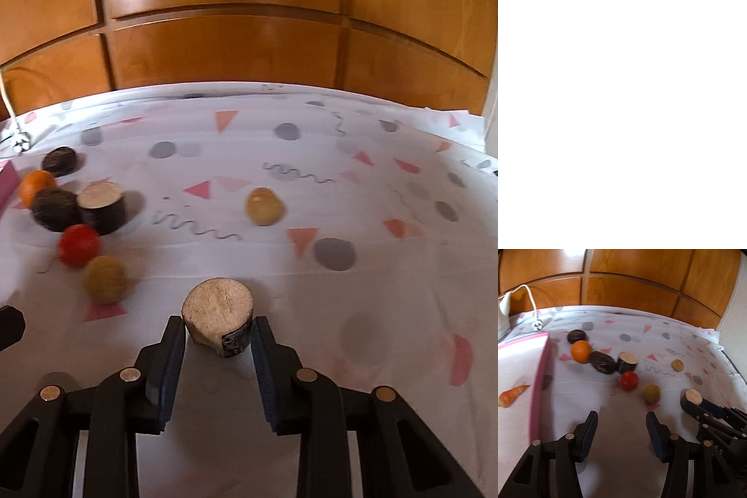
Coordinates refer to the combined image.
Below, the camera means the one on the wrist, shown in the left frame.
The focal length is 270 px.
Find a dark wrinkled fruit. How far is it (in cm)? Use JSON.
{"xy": [55, 209], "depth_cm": 17.6}
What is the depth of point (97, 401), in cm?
6.3
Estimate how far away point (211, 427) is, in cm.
10.3
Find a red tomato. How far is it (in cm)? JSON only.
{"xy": [79, 246], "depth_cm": 15.9}
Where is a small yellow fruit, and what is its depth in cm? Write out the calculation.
Position in the image: (265, 206)
Edges: (250, 192), (276, 222)
Size in pixels = sqrt((276 - 250)**2 + (222 - 192)**2) = 40 px
Actual size ~ 2.8 cm
Distance from the camera = focal length * actual size / size in pixels = 270 * 2.8 / 40 = 18.9 cm
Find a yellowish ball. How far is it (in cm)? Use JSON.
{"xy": [105, 279], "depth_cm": 14.1}
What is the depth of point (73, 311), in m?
0.14
